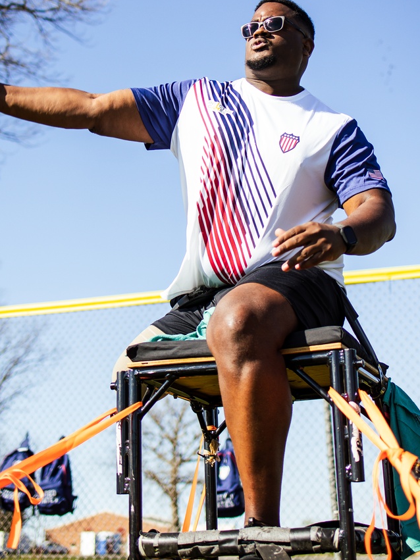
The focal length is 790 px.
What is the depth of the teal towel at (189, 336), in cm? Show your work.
Edge pixels: (150, 341), (215, 306)
Real span ≈ 28.1 cm
Span in the image = sqrt((215 - 150)^2 + (341 - 306)^2) = 74 px
Distance from the camera = focal length * real span / span in the image = 790 * 28.1 / 74 = 300.0 cm
